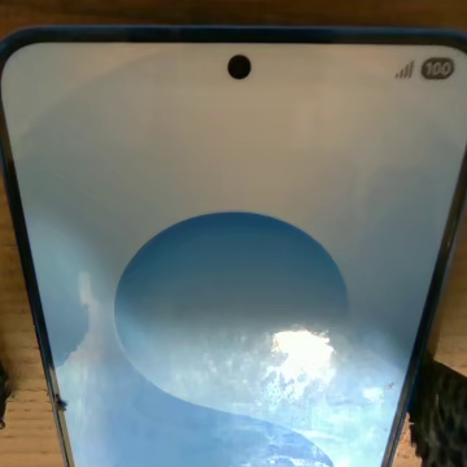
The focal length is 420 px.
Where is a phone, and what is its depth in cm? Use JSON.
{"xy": [238, 160], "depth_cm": 6.7}
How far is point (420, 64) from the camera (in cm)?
6.1
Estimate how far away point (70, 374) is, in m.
0.087
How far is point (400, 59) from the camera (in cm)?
6.0
